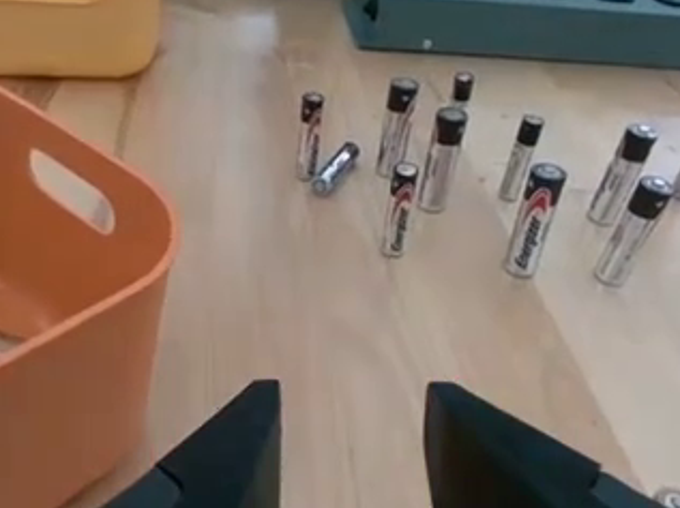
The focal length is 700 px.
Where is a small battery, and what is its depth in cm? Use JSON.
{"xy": [548, 181], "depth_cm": 27.8}
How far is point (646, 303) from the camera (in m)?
0.299
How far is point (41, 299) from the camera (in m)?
0.257
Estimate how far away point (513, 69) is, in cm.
49.7
